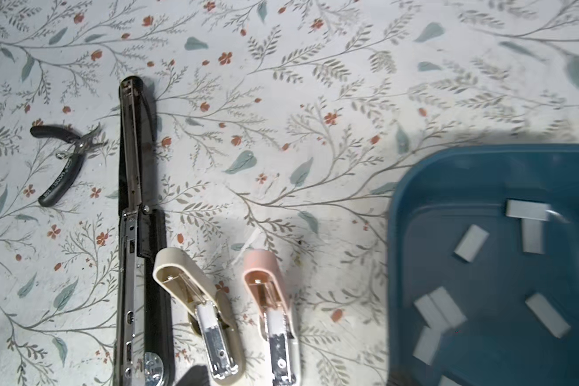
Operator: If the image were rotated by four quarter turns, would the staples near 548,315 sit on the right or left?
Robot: right
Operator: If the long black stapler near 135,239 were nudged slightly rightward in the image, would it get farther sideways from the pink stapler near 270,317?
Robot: no
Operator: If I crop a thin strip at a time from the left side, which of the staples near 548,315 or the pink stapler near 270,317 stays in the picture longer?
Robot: the staples
